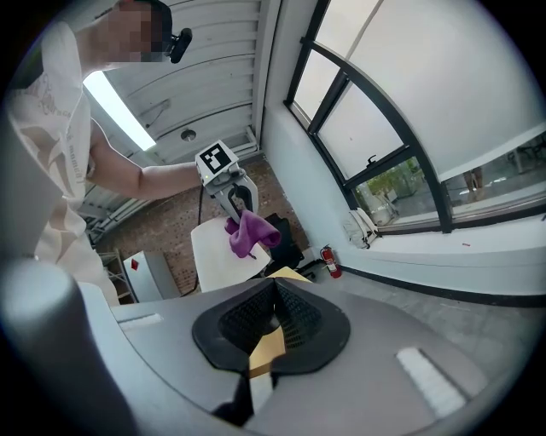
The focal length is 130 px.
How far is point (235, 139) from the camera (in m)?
2.30
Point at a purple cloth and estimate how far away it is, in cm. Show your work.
Pixel: (252, 231)
Opposite edges: (229, 238), (270, 224)
Size in the image = sqrt((270 - 229)**2 + (238 - 224)**2) = 43 px
True size ~ 9.5 cm
Depth = focal length * true size / size in the image = 130 * 9.5 / 43 = 28.7 cm
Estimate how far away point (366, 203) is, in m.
1.38
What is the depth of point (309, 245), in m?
2.42
